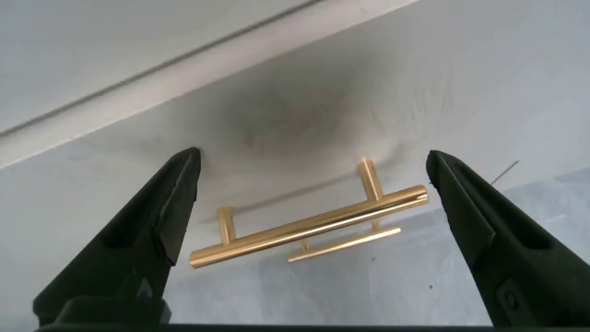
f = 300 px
[request] distance camera pixel x=262, y=278
[reply] 0.637 m
[request] How far is pixel x=182, y=302 away from pixel x=262, y=278?
[reply] 0.198 m
[request] Please give distance of pixel x=300, y=288 from pixel x=469, y=299.
[reply] 0.307 m
[request] Report the depth value at pixel x=300, y=288.
[reply] 0.609 m
[request] Quick sanity check: pixel x=359, y=292 more than 0.3 m out from the camera?
[reply] yes
[request] Give the depth of pixel x=469, y=299 relative to the camera.
[reply] 0.512 m
[request] Depth reading at pixel x=413, y=309?
[reply] 0.534 m
[request] Please verify whether the lens is less than 0.92 m from pixel x=567, y=211.
[reply] yes
